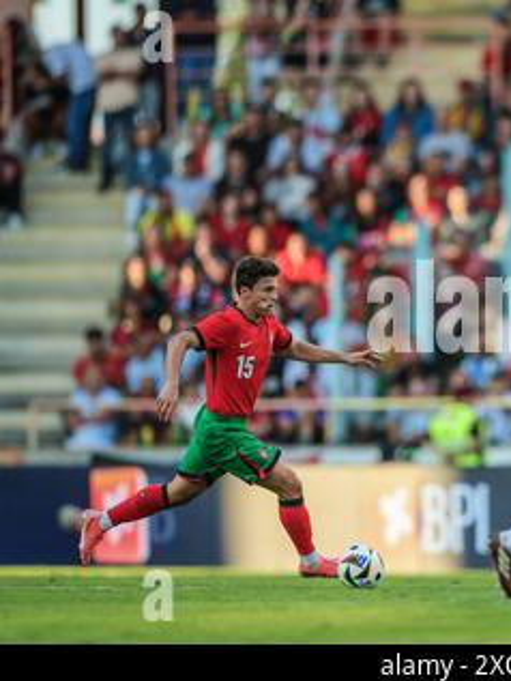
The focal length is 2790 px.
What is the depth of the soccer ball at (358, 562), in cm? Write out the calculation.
Edges: (338, 565), (384, 565)
Physical size ≈ 26.9 cm
Size in the image = 384 − 338 = 46 px
Distance from the camera = focal length × physical size ÷ size in the image = 2790 × 26.9 ÷ 46 = 1631.5 cm
